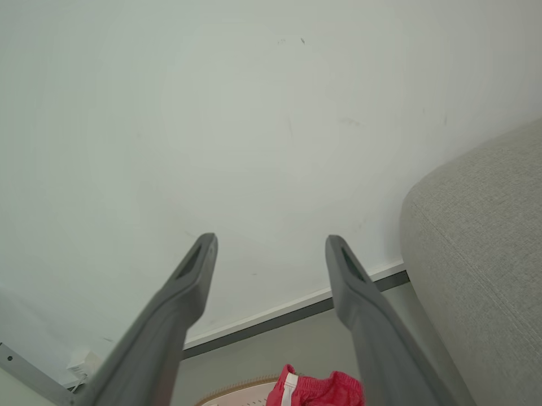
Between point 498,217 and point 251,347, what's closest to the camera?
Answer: point 498,217
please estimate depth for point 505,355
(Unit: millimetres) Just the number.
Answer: 214
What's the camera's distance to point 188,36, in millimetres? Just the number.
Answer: 488
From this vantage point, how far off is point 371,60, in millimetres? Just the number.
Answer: 490
